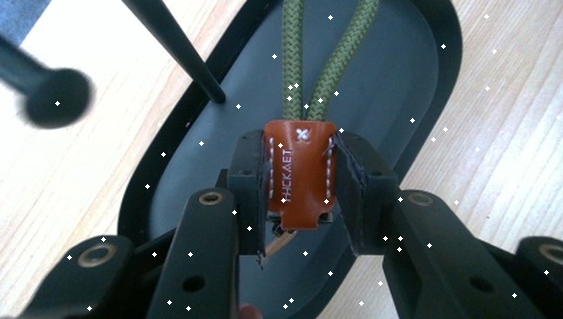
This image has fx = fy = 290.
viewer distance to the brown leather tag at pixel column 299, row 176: 0.094 m
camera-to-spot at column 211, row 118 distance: 0.223 m
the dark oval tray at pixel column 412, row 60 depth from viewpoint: 0.218 m
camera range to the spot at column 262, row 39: 0.226 m
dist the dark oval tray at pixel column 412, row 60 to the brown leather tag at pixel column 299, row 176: 0.176 m
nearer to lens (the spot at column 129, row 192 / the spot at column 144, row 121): The spot at column 129, row 192
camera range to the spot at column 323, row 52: 0.223 m
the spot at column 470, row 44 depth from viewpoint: 0.216 m
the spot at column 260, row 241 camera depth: 0.084 m
